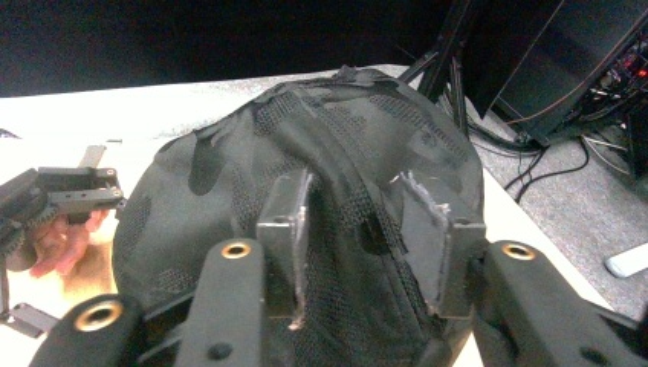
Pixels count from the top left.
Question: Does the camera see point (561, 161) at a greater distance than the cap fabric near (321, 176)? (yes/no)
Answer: Yes

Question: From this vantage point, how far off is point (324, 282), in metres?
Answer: 0.118m

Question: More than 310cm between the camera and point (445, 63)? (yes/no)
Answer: No

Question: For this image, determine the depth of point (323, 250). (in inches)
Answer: 4.6in

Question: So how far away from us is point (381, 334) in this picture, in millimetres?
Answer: 113mm

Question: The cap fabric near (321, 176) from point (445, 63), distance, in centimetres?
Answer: 145.8cm

